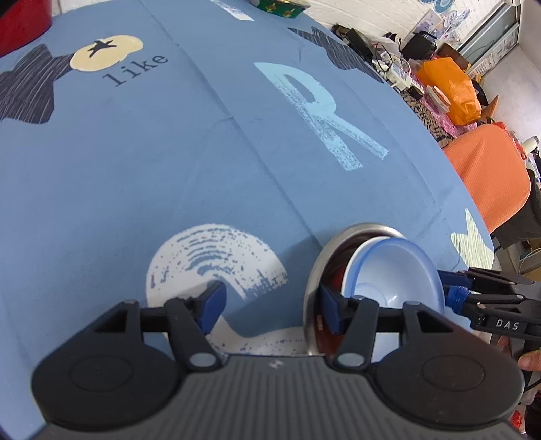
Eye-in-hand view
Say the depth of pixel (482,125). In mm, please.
Approximately 663 millimetres.
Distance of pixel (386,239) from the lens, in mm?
Around 162 millimetres.
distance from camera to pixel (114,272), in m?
I'd estimate 0.143 metres.
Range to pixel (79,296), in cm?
Looks like 12.5 centimetres.
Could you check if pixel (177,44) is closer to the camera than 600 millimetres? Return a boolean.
True
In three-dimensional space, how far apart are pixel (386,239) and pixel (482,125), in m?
approx 0.945 metres
